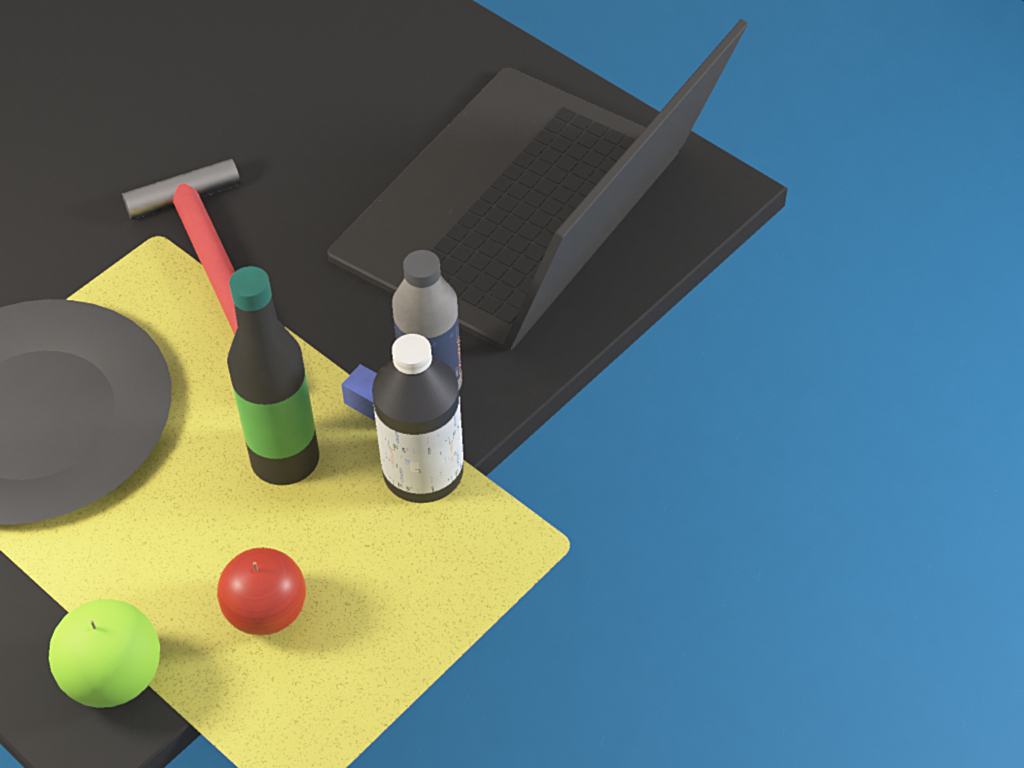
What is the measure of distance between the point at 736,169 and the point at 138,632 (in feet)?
2.453

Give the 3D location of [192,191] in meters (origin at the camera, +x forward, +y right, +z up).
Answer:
(1.654, -0.306, 0.184)

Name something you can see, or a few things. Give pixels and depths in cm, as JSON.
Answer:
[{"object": "hammer", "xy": [194, 219], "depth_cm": 162.9}]

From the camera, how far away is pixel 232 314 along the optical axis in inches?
61.41

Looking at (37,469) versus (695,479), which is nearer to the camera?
(37,469)

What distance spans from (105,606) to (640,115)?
75.3cm

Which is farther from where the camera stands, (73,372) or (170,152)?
(170,152)

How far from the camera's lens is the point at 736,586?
2208mm

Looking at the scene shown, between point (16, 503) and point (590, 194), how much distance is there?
546 mm

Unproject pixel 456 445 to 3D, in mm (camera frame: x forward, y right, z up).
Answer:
(1427, -46, -51)

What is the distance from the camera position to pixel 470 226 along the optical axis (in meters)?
1.636

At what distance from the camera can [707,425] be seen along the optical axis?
2.363 metres

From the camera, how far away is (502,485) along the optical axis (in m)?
2.308

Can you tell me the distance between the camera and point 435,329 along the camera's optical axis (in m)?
1.443

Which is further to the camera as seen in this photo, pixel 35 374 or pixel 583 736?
pixel 583 736

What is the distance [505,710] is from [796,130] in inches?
43.17

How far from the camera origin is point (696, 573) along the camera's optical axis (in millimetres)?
2220

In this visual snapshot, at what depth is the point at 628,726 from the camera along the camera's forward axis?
2.091 metres
